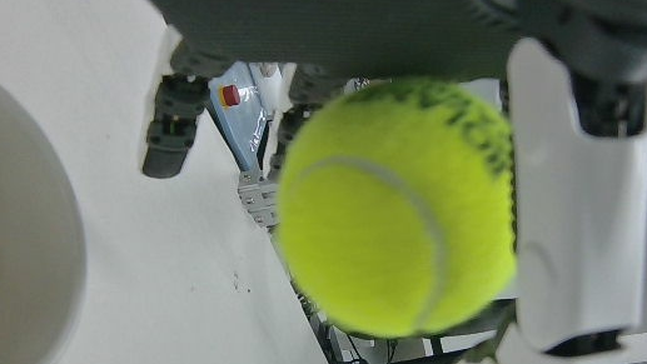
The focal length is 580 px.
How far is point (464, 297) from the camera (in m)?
0.117
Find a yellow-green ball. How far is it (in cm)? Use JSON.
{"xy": [396, 235], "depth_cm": 10.9}
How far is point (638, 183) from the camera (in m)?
0.075
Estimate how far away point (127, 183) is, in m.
0.425
